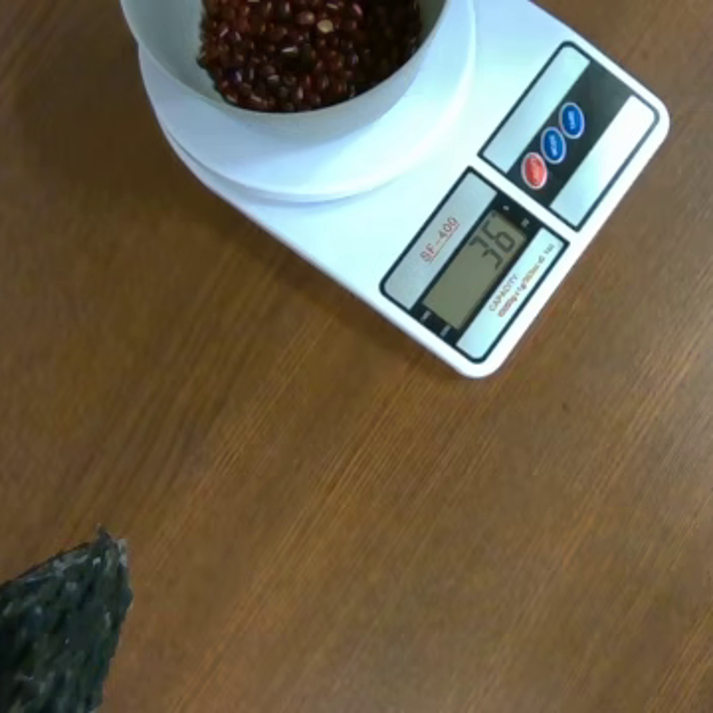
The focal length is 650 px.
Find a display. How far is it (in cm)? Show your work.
Pixel: (496, 244)
Edges: (439, 318), (509, 224)
Apparent size = √((509 − 439)² + (318 − 224)²) = 117 px
True size ≈ 5.2 cm
Depth = focal length × true size / apparent size = 650 × 5.2 / 117 = 28.9 cm
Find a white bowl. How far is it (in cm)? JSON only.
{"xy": [353, 111], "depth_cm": 23.5}
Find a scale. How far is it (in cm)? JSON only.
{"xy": [446, 206], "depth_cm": 28.0}
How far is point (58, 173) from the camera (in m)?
0.306
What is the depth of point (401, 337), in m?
0.296
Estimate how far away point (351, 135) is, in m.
0.264
